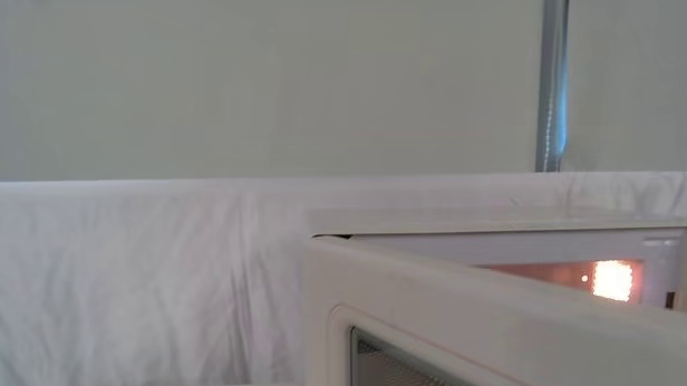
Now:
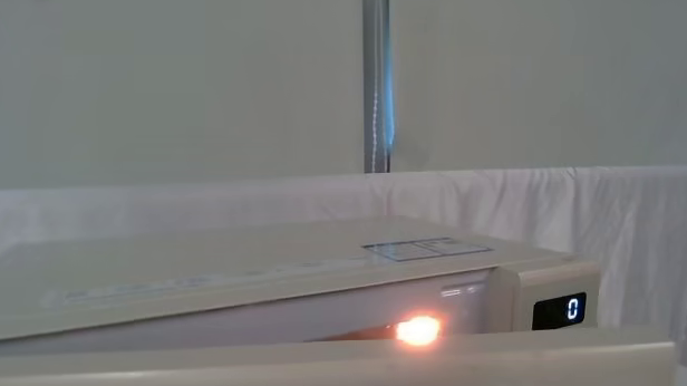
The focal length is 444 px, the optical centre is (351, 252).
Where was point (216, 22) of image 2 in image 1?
[419, 52]
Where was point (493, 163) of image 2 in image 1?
[666, 170]
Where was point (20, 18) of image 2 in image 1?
[284, 60]
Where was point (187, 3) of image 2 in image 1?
[398, 39]
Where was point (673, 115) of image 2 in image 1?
out of view
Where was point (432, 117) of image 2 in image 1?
[603, 126]
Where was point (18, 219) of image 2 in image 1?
[295, 197]
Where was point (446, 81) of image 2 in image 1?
[620, 92]
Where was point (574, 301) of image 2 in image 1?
out of view
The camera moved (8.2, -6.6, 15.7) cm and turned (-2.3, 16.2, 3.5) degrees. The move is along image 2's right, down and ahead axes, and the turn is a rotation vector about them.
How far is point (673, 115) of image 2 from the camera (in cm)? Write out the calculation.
Same point in image 1: out of view, so can't triangulate
Depth ≈ 116.7 cm
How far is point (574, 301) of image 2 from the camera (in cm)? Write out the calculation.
Same point in image 1: out of view, so can't triangulate
Depth ≈ 32.0 cm
